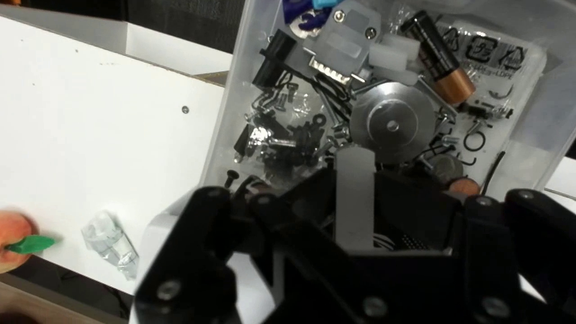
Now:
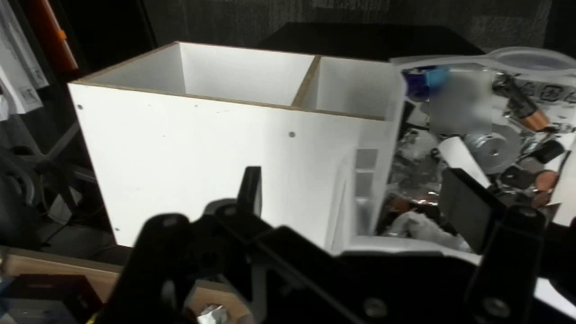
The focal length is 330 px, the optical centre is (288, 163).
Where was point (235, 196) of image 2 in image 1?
[110, 182]
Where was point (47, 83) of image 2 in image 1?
out of view
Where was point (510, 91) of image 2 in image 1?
[422, 29]
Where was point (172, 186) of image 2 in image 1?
[38, 156]
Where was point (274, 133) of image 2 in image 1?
[165, 104]
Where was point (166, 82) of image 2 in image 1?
hidden
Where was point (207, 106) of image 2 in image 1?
[90, 53]
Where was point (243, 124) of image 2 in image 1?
[130, 86]
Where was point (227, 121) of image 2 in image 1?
[112, 79]
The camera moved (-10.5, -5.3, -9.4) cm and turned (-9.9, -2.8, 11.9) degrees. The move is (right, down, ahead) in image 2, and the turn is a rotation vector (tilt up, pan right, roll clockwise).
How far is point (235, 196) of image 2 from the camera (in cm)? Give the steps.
Same point in image 1: (110, 182)
Lens distortion: small
With the camera's turn undone = (110, 182) rotated by (9.9, 2.8, -11.9) degrees = (133, 159)
Parallax in x = 133 - 235 = -102 px
Pixels from centre = 133 - 288 = -155 px
Depth = (focal length * move right - pixels from centre * move ahead) / parallax = (330 * (-10.5) - (-155) * (-9.4)) / (-102) = (-3465 - 1457) / (-102) = -4922 / (-102) = 48.3 cm
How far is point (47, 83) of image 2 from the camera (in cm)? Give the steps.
Same point in image 1: out of view, so can't triangulate
Depth by eye ~ 78.3 cm
